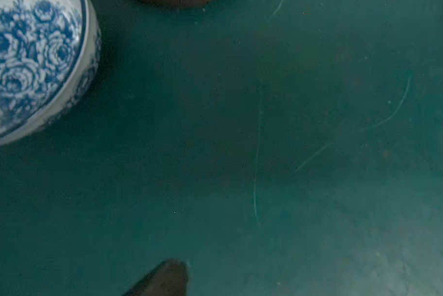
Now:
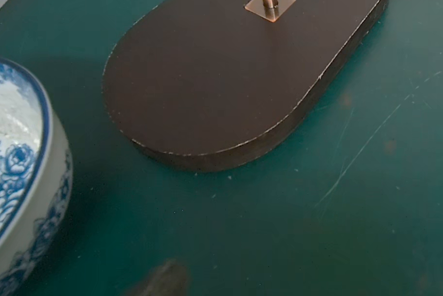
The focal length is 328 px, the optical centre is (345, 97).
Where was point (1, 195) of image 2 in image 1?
[41, 37]
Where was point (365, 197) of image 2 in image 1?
[300, 12]
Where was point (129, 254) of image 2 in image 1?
[150, 63]
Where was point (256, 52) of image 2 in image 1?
out of view
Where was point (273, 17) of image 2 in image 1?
out of view
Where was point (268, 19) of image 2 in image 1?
out of view
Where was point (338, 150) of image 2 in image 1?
out of view
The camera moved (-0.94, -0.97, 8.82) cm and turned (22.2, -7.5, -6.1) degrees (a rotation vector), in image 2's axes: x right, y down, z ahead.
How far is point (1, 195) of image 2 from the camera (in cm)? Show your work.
In image 1: (41, 37)
Lens distortion: small, but non-square pixels can throw off triangulation
Estimated depth ≈ 15.0 cm
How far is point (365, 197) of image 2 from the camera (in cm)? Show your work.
In image 1: (300, 12)
Lens distortion: small, but non-square pixels can throw off triangulation
Estimated depth ≈ 16.2 cm
